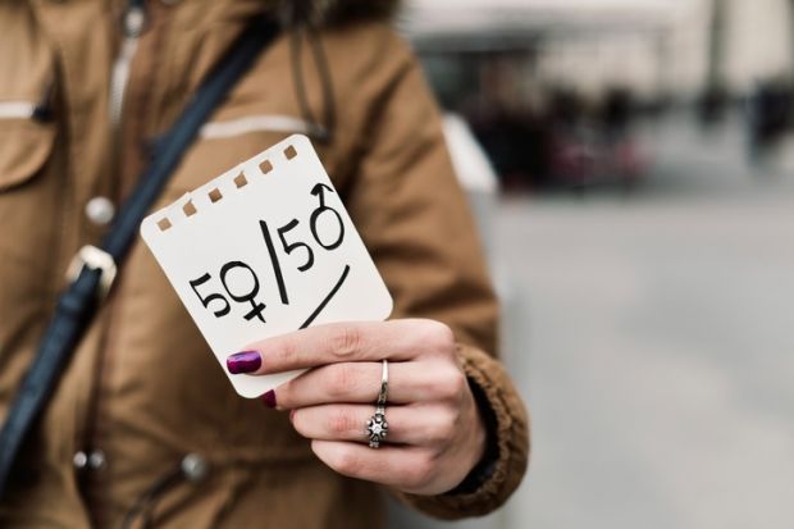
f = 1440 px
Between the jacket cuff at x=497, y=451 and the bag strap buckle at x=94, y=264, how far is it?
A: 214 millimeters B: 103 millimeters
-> A
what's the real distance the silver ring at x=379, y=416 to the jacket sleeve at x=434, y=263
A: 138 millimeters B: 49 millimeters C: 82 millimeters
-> A
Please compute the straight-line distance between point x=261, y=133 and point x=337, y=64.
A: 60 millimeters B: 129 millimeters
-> A
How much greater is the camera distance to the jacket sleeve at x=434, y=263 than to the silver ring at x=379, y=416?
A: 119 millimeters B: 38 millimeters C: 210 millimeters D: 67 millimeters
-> A
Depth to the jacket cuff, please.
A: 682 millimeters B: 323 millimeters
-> A
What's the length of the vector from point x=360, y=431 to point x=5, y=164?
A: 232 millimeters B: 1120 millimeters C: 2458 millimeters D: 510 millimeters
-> A
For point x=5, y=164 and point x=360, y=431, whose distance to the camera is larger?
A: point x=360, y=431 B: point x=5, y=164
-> B
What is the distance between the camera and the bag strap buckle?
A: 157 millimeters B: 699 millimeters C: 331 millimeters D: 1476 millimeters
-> B
